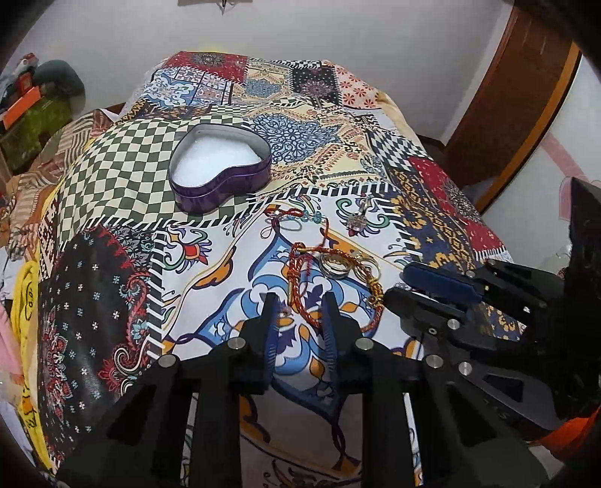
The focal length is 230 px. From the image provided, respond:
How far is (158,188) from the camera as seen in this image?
198 mm

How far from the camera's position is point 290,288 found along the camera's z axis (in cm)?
13.6

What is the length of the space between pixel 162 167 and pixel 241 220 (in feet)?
0.40

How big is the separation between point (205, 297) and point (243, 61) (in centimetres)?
71.8

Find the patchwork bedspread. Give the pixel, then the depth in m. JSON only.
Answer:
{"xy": [113, 300], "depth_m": 0.120}

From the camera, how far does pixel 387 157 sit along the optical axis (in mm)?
305

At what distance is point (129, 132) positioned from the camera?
208 mm

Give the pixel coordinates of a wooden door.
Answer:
(518, 113)

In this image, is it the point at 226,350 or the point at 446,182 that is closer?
the point at 226,350

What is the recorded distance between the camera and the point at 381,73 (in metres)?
1.21

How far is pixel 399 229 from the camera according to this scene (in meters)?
0.18

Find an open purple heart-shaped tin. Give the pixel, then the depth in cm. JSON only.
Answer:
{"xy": [221, 195], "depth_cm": 19.7}

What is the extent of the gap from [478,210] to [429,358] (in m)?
1.34

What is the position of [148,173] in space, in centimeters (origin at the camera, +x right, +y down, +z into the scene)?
(-16.3, -7.3, 20.1)

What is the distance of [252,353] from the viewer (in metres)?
0.08

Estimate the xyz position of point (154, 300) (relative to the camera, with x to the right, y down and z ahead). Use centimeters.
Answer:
(-10.1, 4.1, 13.3)

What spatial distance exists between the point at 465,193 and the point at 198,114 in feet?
5.54

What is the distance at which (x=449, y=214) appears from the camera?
0.925 feet

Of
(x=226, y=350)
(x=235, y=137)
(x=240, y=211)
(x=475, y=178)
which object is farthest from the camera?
(x=475, y=178)

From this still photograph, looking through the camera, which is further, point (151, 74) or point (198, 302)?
point (151, 74)
